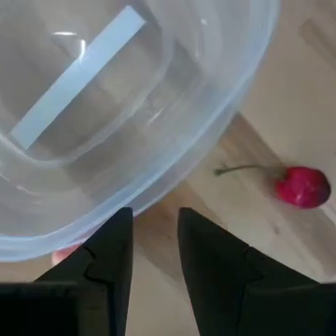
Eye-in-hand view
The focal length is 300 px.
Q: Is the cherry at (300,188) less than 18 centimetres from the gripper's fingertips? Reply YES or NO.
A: YES.
